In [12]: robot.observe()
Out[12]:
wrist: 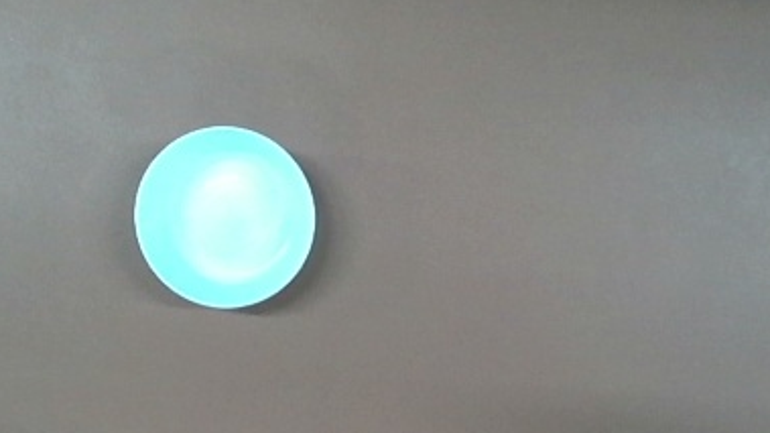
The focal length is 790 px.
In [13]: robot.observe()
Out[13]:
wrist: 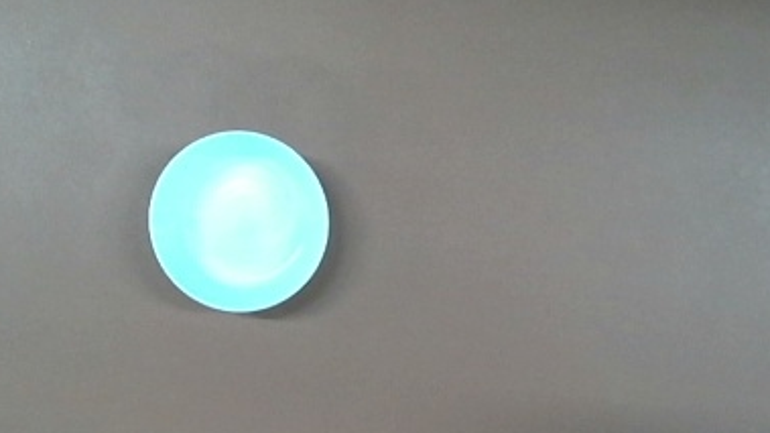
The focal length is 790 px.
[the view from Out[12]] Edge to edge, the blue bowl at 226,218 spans 124 millimetres.
